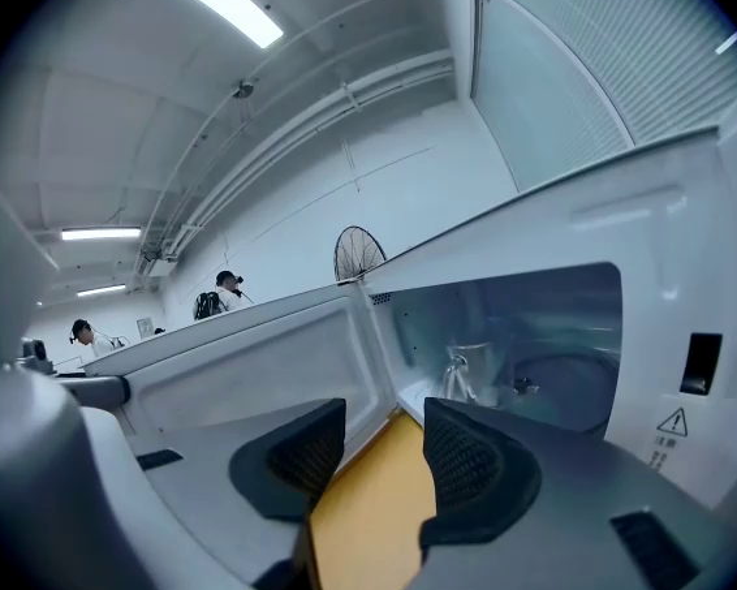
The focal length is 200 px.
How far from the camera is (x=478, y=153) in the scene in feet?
4.750

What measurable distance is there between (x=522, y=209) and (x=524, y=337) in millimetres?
368

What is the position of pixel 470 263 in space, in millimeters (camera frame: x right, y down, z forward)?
(58, -18, 104)

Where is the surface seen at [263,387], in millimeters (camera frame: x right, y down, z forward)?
(-123, 106, 203)

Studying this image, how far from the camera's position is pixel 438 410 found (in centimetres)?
8.1

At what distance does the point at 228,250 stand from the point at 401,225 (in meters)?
2.782

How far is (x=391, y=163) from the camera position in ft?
5.960

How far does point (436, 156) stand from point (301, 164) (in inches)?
64.62

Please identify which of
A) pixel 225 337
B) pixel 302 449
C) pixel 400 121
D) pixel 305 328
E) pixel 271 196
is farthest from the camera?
pixel 271 196

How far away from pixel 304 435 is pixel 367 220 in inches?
81.74

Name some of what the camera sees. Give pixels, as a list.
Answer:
- clear glass cup (466, 369)

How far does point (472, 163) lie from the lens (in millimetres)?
1493

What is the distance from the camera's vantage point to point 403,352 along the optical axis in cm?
32.9

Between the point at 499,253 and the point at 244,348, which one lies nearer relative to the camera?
the point at 499,253

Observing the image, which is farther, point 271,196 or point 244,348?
point 271,196

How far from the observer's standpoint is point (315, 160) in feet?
6.981

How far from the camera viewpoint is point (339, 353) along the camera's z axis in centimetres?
27.7

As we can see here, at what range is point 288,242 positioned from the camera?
2.390 m
